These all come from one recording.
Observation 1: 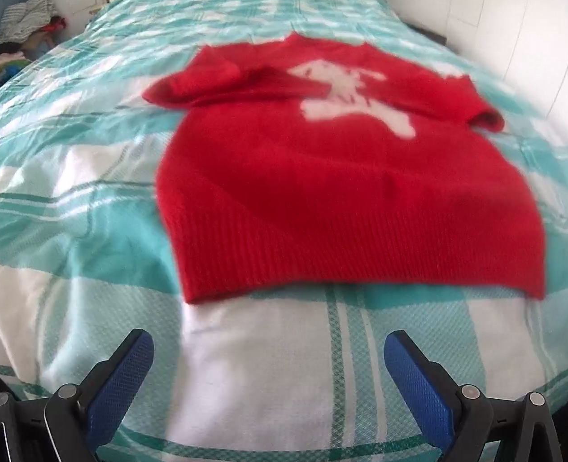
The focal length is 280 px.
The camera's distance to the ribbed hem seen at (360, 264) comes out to 14.2 centimeters.
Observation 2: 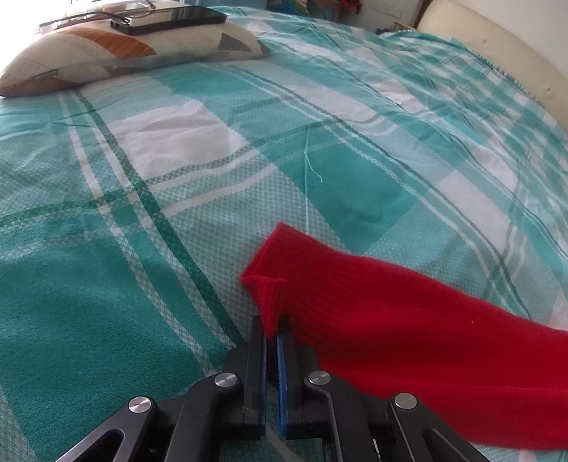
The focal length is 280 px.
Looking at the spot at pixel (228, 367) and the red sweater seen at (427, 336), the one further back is the red sweater seen at (427, 336).
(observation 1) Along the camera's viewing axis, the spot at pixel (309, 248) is 14.6 centimeters out.
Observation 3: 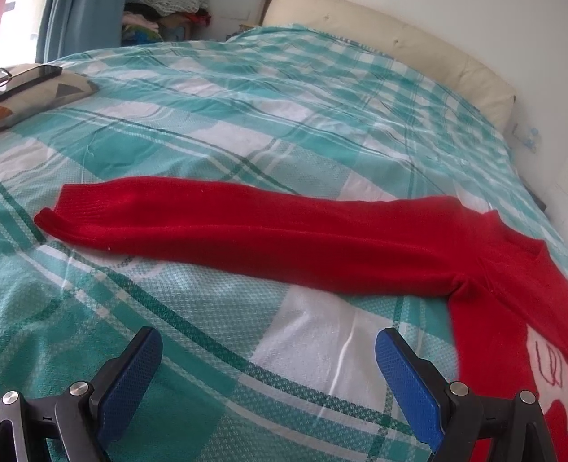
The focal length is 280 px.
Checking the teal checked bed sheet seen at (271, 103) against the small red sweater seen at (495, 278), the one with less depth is the small red sweater.
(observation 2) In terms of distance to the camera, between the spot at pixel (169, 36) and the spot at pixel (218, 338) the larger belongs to the spot at pixel (169, 36).
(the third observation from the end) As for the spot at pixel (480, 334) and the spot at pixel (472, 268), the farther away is the spot at pixel (472, 268).
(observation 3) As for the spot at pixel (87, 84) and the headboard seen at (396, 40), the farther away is the headboard seen at (396, 40).
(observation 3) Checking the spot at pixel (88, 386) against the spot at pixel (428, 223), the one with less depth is the spot at pixel (88, 386).
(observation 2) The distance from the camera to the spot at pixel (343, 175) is 17.6 centimeters.
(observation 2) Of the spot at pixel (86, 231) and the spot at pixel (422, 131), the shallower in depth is the spot at pixel (86, 231).
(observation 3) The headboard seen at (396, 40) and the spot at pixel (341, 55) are 39.5 centimeters apart.
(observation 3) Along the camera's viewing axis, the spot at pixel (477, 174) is 58.7 centimeters out.
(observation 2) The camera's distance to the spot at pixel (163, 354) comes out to 8.0 centimeters.
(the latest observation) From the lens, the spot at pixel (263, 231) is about 17.4 centimeters away.
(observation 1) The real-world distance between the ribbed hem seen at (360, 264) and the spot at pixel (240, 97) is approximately 20.0 centimeters.
